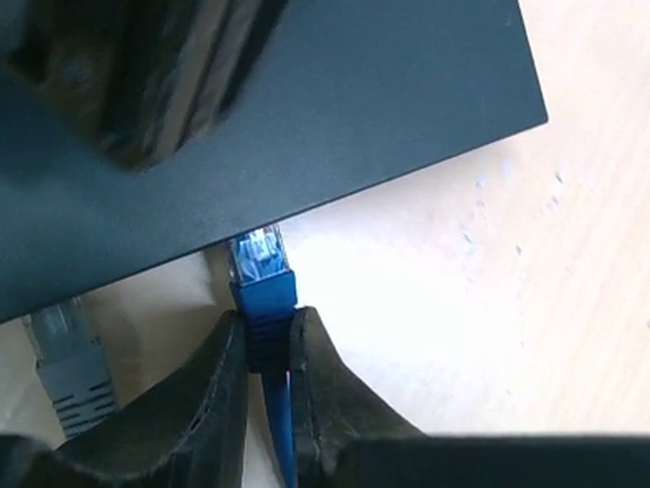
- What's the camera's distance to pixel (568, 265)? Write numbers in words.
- eighteen centimetres
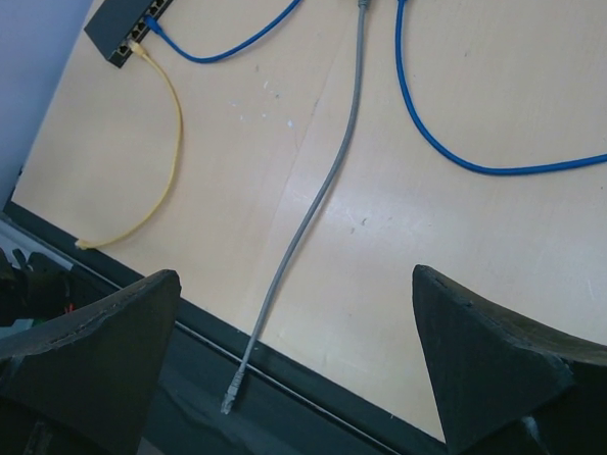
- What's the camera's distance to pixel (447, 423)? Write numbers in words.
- eleven centimetres
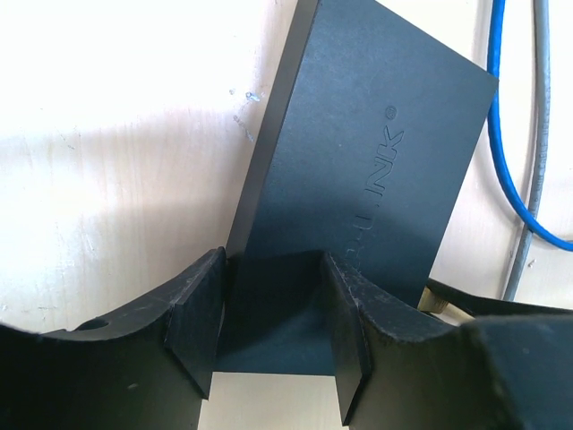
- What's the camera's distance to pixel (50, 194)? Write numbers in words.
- thirteen centimetres
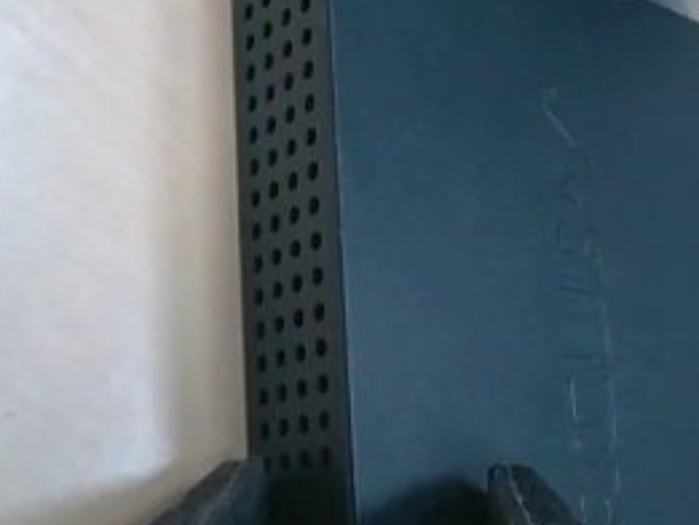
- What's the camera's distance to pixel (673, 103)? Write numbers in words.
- nineteen centimetres
